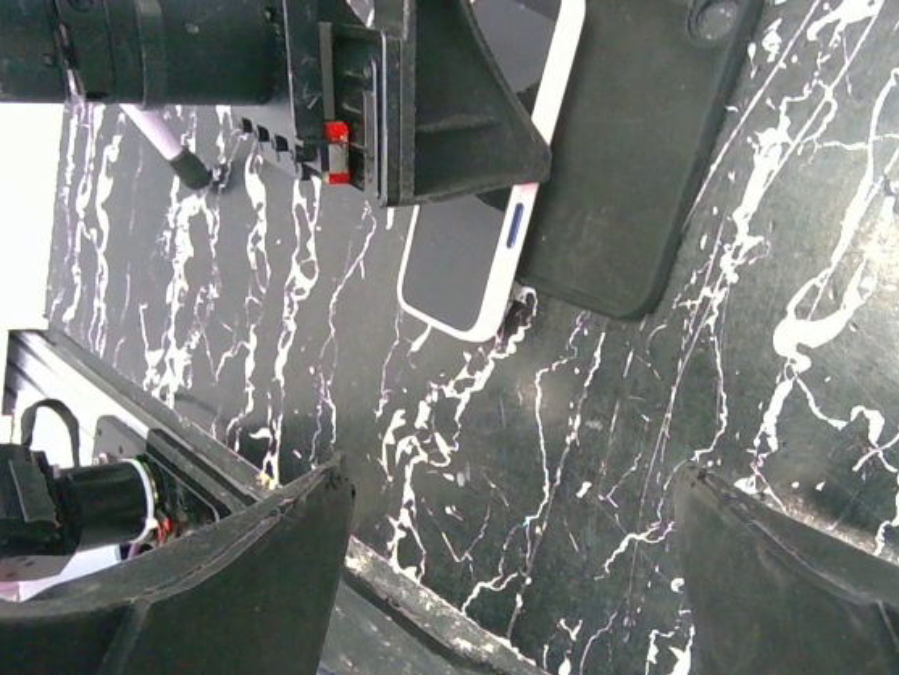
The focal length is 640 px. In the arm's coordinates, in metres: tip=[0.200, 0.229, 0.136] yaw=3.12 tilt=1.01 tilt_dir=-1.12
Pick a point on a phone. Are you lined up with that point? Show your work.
Phone: pixel (464, 243)
Going straight down, the gripper lands at: (694, 442)
Error right in the picture ≈ -0.109 m
Error up in the picture ≈ 0.091 m
Picture right, in the arm's axes = (cos(yaw), sin(yaw)) = (cos(3.12), sin(3.12)) = (-1.000, 0.022)
Picture up, in the arm's axes = (-sin(yaw), cos(yaw)) = (-0.022, -1.000)
Move = error right × picture right + error up × picture up = -0.109 × (-1.000, 0.022) + 0.091 × (-0.022, -1.000) = (0.107, -0.093) m
Goal = tip + move = (0.200, 0.229) + (0.107, -0.093) = (0.307, 0.136) m
Distance to move = √(0.107² + (-0.093)²) = 0.142 m
Lined up (within 0.02 m)? 0.142 ≥ 0.02, so no
